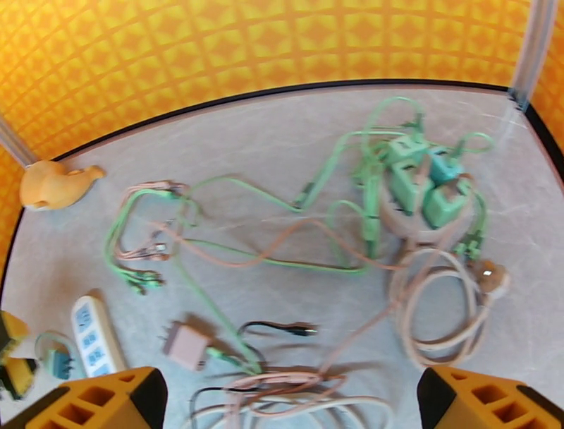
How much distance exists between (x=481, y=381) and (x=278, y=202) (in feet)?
1.028

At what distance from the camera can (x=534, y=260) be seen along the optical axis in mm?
270

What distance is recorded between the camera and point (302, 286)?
1.017 feet

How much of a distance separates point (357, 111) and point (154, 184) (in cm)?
32.2

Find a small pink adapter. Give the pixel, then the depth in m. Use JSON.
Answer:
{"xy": [187, 346], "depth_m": 0.270}

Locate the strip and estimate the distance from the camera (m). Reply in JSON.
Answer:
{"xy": [99, 339], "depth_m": 0.283}

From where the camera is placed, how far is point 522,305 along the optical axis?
0.250m

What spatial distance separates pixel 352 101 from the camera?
1.416ft

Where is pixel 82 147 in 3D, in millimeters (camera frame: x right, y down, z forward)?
(-485, -192, 535)

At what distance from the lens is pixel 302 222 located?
1.132 feet

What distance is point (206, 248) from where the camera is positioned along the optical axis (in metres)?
0.350

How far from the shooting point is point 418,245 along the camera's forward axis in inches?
12.06

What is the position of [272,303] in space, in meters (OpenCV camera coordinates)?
(-0.020, 0.077, 0.306)

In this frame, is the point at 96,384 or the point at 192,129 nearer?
the point at 96,384

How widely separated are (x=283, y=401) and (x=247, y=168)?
292mm

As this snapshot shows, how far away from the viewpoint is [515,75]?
39.5 cm

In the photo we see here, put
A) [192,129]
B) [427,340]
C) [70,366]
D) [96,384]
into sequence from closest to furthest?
[96,384], [427,340], [70,366], [192,129]

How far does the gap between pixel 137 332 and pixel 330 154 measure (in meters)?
0.339

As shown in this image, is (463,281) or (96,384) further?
(463,281)
